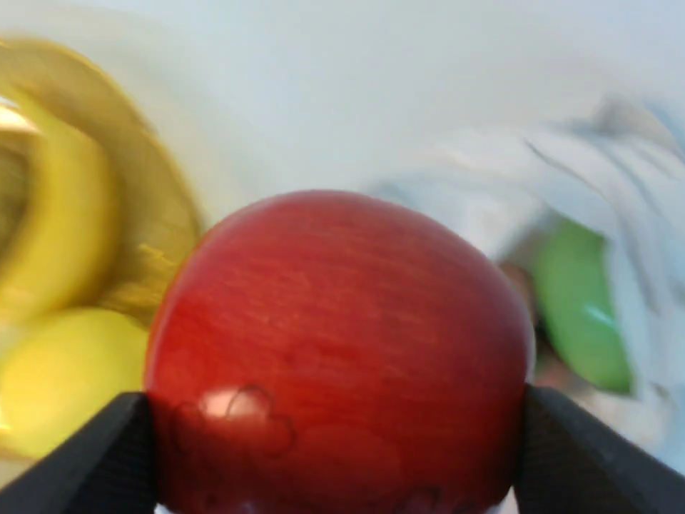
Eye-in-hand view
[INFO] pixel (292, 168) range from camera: 34.3 cm
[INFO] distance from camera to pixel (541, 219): 31.0 cm
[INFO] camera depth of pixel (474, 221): 31.7 cm
